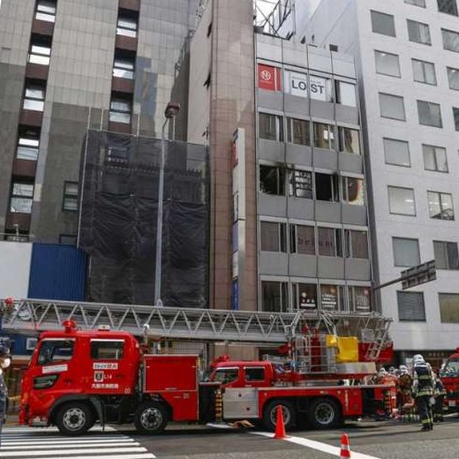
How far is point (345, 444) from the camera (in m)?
6.81
